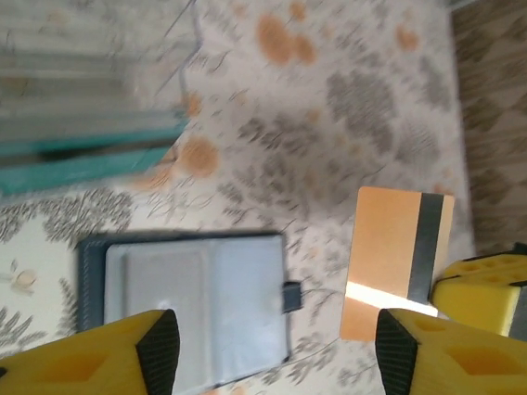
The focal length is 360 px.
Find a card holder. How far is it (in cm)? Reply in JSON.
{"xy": [198, 295], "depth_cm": 23.3}
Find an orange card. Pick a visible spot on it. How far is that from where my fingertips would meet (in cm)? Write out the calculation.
Where the fingertips would meet: pixel (277, 325), depth ≈ 9.4 cm
Orange card: pixel (397, 258), depth ≈ 19.4 cm
Forward = object depth - fingertip depth = 19.4 - 9.4 = 10.0 cm
Right of the fingertips ≈ 6.7 cm
Down from the fingertips ≈ 0.1 cm
Straight-line distance = √(forward² + right² + down²) = √(10.0² + 6.7² + 0.1²) = 12.0 cm
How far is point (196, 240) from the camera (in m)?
0.238
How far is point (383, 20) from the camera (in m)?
0.484
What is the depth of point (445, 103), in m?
0.617
